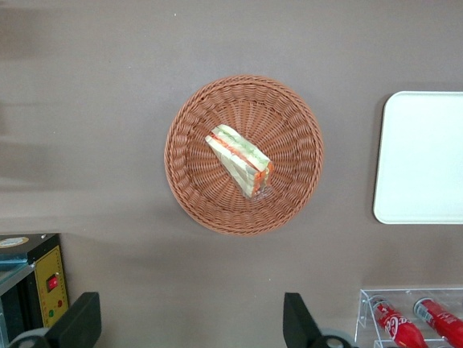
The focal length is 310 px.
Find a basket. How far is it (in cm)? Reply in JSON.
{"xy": [192, 193], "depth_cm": 61.3}
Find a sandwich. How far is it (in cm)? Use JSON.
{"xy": [239, 159], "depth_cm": 52.8}
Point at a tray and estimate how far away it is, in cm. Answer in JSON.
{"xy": [428, 160], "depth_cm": 62.9}
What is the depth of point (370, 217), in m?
0.653
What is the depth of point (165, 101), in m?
0.600
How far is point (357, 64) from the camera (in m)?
0.592
